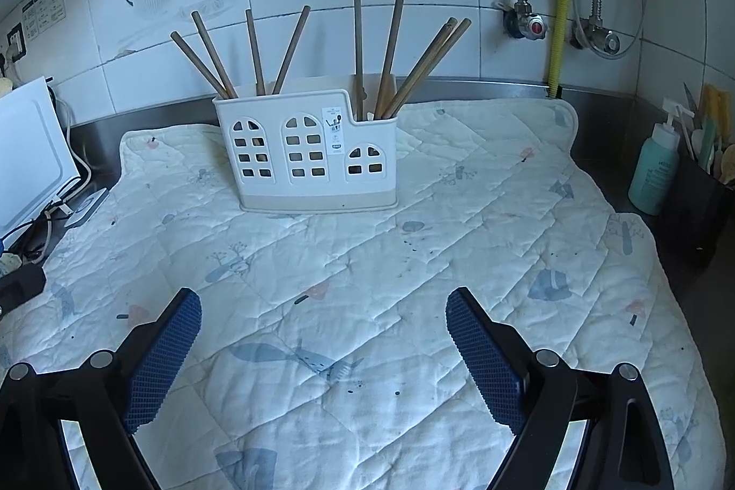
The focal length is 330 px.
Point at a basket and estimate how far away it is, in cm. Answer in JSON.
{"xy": [299, 150], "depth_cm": 34.6}
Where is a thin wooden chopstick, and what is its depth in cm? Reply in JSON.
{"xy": [177, 38], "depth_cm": 27.1}
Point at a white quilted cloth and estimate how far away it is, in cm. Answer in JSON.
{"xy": [323, 401], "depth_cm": 19.7}
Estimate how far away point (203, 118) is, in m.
0.509
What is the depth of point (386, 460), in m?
0.153
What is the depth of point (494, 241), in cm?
30.2
